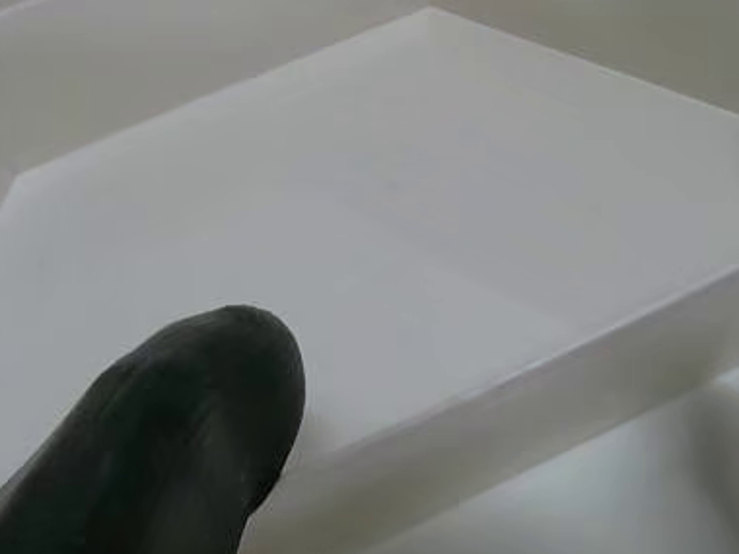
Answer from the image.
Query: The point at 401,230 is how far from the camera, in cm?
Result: 15.4 centimeters
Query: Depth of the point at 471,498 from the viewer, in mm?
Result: 115 millimeters
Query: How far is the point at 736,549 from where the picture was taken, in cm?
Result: 10.2 centimeters
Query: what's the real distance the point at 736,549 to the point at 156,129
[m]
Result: 0.151 meters
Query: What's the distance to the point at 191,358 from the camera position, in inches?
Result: 3.2 inches
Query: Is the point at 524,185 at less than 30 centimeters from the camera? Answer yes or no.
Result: yes
